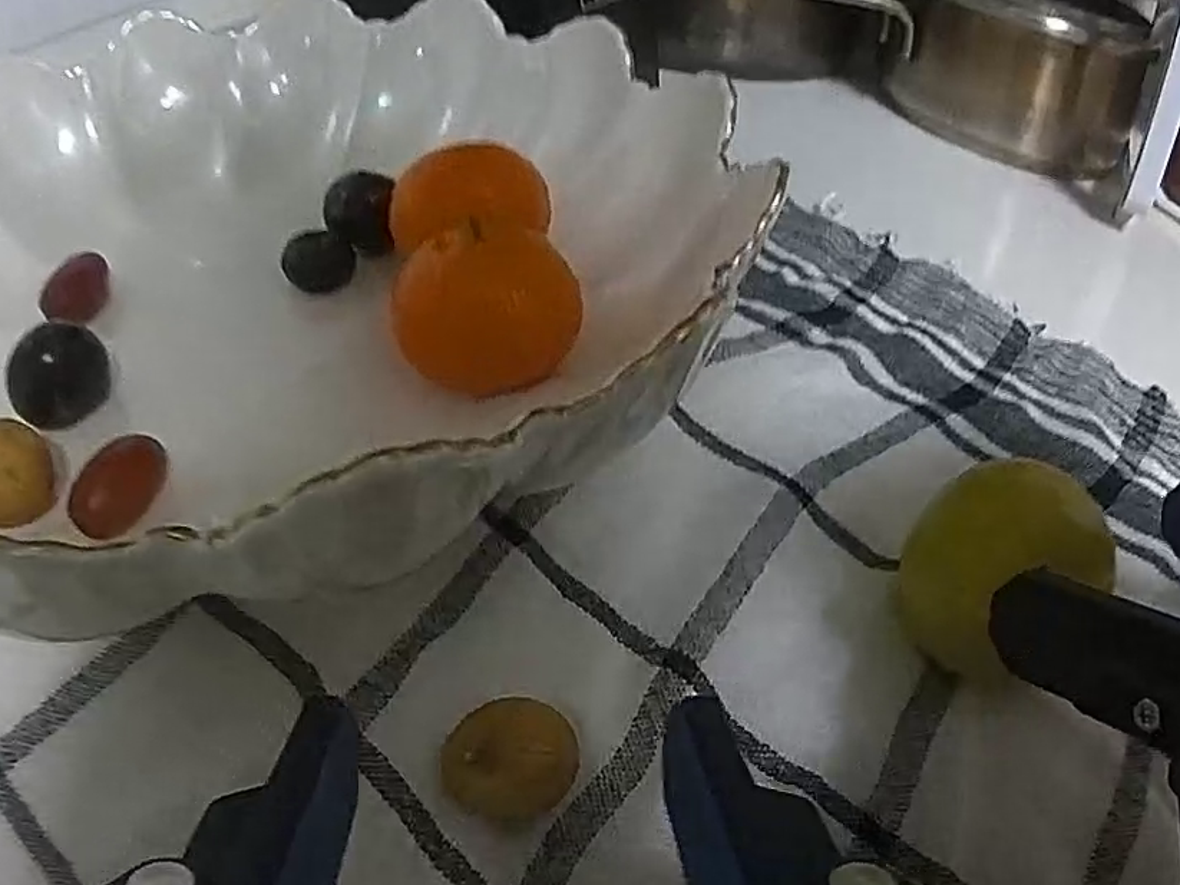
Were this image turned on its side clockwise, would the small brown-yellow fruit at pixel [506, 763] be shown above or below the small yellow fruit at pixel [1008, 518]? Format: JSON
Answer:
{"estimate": "above"}
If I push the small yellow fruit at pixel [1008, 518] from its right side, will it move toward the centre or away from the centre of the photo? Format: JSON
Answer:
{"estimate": "toward the centre"}
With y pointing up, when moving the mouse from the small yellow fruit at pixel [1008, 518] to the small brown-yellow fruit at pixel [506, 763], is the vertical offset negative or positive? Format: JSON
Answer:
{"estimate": "negative"}
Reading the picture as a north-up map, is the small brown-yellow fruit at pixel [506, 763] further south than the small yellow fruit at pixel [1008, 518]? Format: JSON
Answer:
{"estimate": "yes"}
